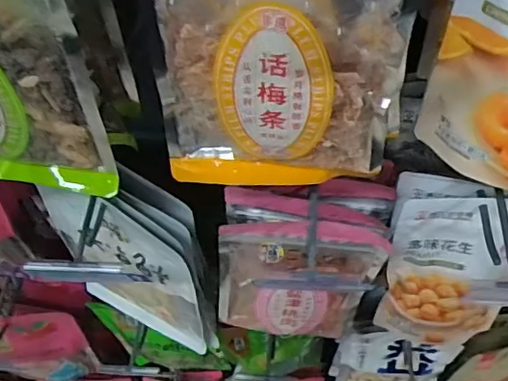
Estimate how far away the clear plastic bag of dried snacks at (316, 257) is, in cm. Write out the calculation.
Opposite edges: (218, 251), (390, 251)
True size ≈ 18.7 cm
Apparent size = 390 - 218 = 172 px
Focal length ≈ 560 px
Depth = focal length · true size / apparent size = 560 · 18.7 / 172 = 60.9 cm
